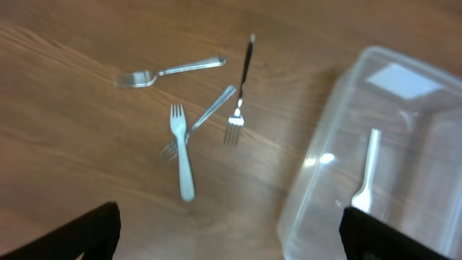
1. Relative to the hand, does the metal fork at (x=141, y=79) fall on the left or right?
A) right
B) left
B
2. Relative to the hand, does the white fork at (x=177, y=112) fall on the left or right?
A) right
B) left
B
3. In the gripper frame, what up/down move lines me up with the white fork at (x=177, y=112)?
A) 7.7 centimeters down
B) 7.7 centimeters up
A
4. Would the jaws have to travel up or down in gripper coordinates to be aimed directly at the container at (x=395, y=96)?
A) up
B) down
B
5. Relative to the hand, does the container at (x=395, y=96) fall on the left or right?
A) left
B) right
B
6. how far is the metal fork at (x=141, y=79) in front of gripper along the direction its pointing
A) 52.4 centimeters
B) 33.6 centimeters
B
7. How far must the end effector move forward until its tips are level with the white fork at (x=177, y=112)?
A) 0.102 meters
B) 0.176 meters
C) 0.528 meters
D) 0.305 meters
D
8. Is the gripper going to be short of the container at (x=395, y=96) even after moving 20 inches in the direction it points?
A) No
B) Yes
A
